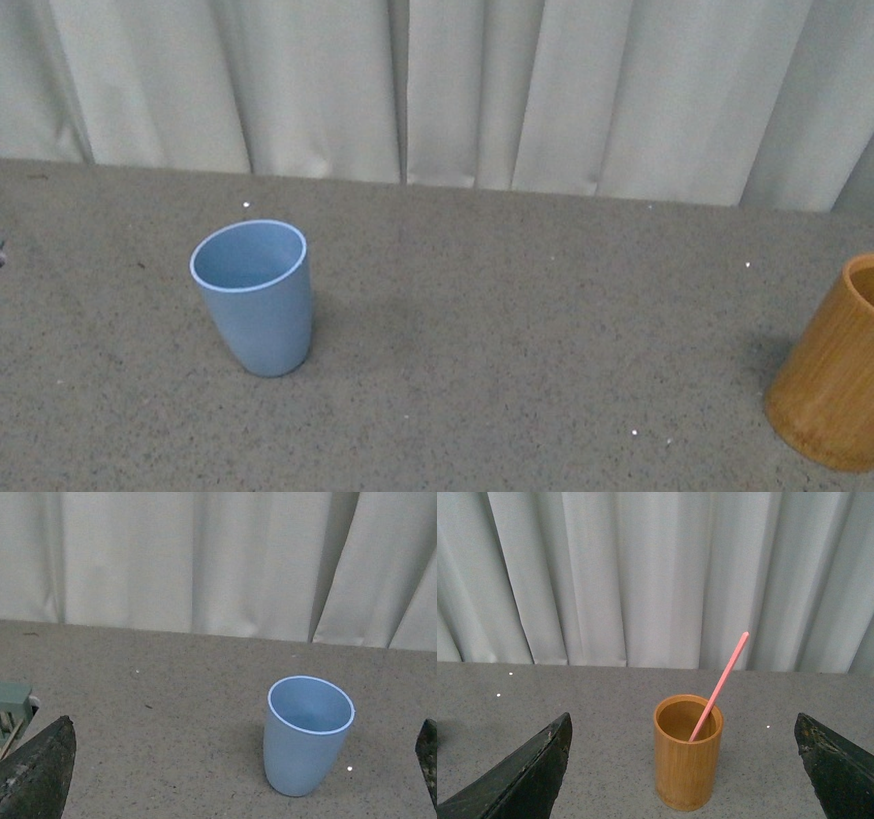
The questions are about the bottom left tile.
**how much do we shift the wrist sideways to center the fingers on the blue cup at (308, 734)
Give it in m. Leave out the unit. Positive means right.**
0.077

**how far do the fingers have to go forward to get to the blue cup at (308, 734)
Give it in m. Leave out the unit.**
0.184

